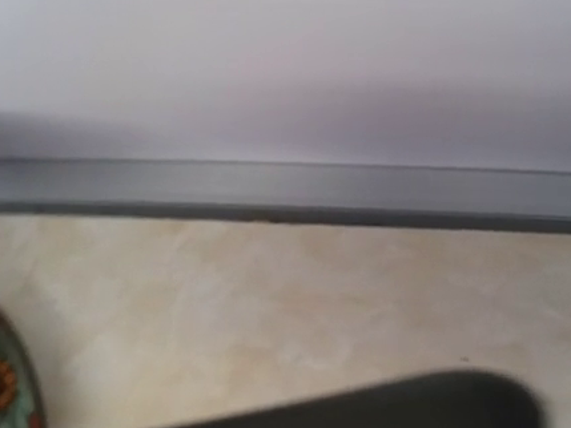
What's the camera depth reading for point x=214, y=65? I need it in centimeters. Just the number.
22.4
What is the true 3D distance from point x=373, y=148 to point x=35, y=383? I need it in centimeters. Just the number.
14.7
Range to point x=358, y=93? I need it in centimeters. Just the number.
22.9
